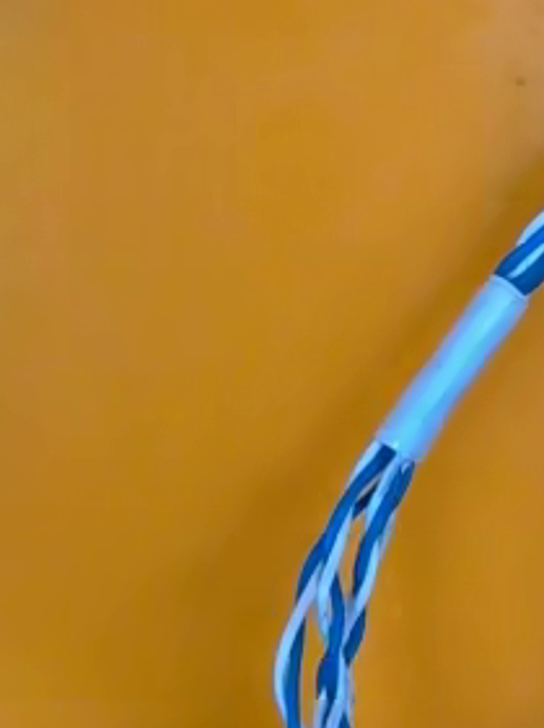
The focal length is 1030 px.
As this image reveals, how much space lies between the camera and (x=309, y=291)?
0.108 m

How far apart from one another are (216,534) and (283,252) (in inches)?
1.25

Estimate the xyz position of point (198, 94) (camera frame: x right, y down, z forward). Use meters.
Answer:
(-0.007, -0.028, 0.106)

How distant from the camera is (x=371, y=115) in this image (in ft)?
0.346

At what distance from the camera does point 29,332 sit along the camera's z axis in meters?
0.110

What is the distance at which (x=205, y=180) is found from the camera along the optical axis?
10.7 centimetres

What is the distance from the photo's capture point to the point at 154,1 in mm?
104

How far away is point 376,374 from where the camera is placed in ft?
0.360

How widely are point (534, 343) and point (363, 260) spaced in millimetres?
20

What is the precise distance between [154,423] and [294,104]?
37 millimetres

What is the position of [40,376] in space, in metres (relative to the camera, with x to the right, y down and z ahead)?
(-0.025, 0.001, 0.111)

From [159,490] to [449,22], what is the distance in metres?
0.058

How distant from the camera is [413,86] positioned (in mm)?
105

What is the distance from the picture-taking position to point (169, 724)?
0.117 meters

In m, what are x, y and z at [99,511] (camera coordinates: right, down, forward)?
(-0.019, 0.016, 0.113)

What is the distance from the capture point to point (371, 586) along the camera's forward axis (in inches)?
4.46
